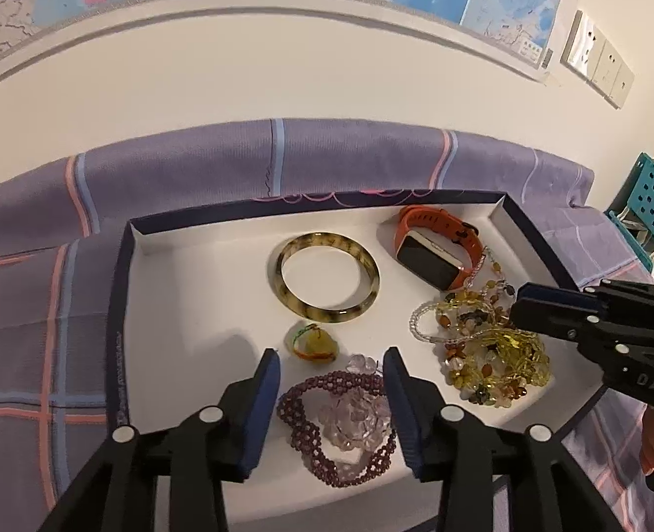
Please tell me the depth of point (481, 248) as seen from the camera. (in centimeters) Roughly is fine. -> approx. 20 cm
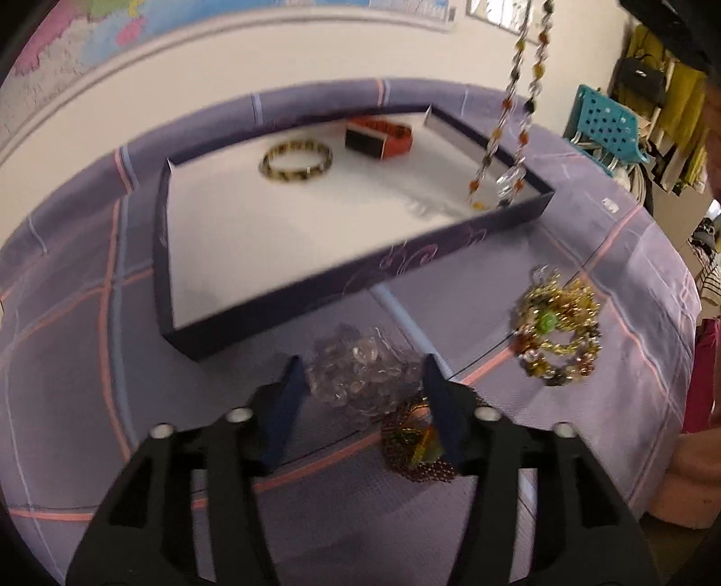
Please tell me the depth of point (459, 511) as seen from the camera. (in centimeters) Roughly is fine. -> approx. 9 cm
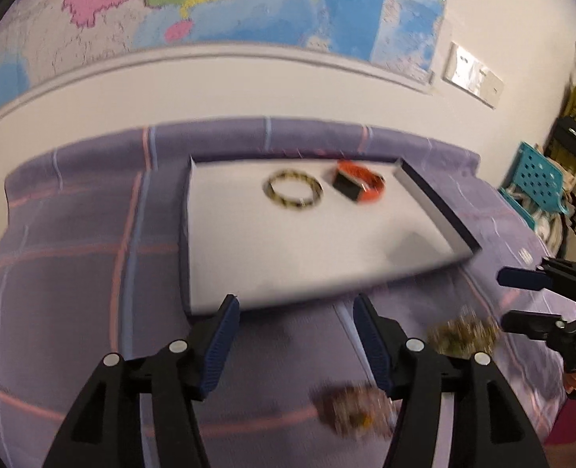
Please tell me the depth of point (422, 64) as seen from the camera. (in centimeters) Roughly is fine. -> approx. 30 cm
